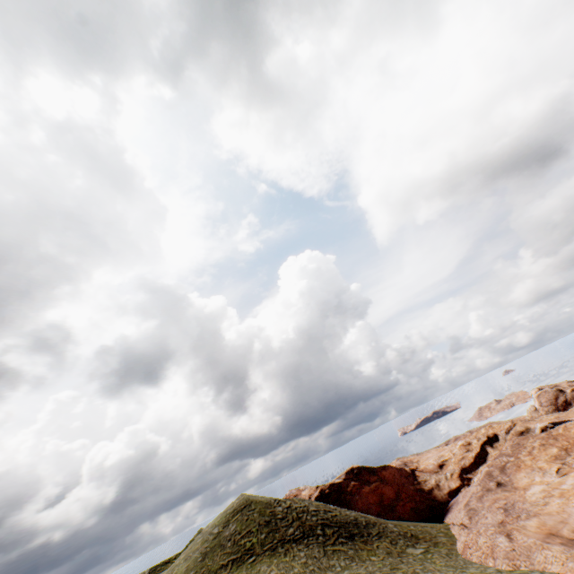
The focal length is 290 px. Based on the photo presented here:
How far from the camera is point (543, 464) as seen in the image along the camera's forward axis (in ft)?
109

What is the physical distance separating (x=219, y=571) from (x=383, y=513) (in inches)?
987

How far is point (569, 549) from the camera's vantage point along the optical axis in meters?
17.6

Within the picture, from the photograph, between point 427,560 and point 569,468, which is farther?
point 569,468

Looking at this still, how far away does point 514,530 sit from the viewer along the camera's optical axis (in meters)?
21.3

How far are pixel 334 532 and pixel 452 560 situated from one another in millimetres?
9707

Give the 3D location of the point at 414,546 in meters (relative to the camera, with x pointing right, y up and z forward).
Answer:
(11.29, -22.93, 25.34)

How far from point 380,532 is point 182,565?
18.8 m

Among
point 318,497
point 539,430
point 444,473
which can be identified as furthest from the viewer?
point 444,473

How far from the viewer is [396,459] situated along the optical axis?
67.1m

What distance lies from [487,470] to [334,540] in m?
23.7

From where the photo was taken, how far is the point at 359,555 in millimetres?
23891

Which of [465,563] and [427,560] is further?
[427,560]

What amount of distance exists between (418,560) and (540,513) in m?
10.3

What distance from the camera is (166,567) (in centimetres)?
4312

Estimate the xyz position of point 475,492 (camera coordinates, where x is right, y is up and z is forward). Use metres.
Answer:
(21.44, -23.38, 32.59)

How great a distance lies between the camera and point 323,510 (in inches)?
1212

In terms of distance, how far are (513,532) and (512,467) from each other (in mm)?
17948

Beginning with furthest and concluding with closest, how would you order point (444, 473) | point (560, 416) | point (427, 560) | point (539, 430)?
1. point (560, 416)
2. point (444, 473)
3. point (539, 430)
4. point (427, 560)

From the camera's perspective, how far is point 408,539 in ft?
87.2

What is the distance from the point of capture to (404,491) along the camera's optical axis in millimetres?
42344

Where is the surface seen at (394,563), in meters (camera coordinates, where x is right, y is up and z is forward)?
(8.29, -21.41, 22.20)
